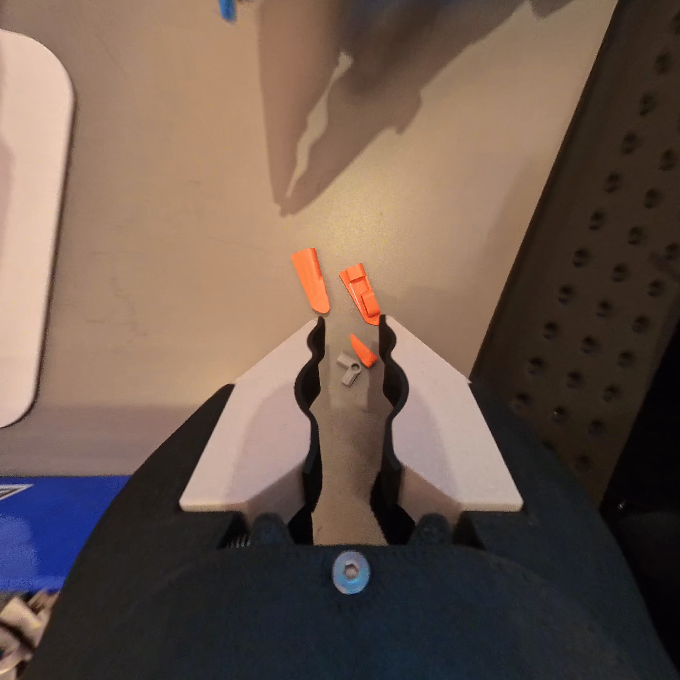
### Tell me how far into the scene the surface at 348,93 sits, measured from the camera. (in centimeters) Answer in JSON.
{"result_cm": 19.1}

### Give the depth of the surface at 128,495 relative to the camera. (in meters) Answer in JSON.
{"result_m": 0.065}

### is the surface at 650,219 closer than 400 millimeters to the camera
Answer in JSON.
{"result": true}

